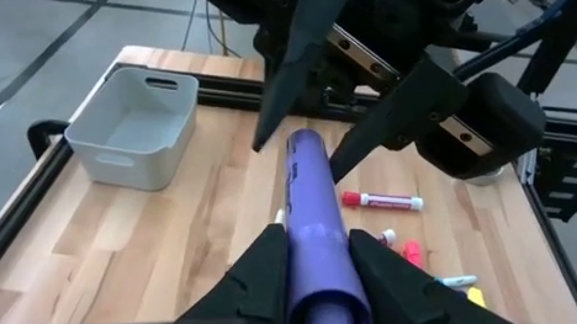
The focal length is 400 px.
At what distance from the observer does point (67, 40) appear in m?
2.44

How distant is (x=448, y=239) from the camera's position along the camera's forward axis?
1.837 ft

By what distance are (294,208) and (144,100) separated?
645mm

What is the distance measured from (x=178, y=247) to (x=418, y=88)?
41.2 cm

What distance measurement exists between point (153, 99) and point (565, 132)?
752 mm

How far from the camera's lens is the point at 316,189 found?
4.78 inches

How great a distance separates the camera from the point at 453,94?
0.593 ft

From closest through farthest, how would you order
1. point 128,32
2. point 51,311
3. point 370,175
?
point 51,311 → point 370,175 → point 128,32

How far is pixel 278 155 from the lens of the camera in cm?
65.4

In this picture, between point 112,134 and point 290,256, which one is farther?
point 112,134

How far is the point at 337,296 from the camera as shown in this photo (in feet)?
0.25

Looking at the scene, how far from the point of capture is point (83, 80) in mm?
2173

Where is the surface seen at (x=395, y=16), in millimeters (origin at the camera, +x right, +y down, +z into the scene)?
(51, -70, 194)

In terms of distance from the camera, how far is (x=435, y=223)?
57.9 centimetres

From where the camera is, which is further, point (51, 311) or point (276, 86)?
point (51, 311)

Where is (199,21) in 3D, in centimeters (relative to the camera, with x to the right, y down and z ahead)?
(-61.1, -95.7, 274.7)

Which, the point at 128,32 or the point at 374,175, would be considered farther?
the point at 128,32

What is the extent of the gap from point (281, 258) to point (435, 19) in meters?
0.16

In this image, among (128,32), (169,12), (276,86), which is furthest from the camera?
(169,12)

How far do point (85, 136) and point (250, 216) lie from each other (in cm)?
26.8

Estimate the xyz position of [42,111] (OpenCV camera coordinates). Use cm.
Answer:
(-122.1, -25.0, 196.6)

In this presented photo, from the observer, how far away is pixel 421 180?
2.106 feet

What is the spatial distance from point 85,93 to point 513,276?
84.52 inches
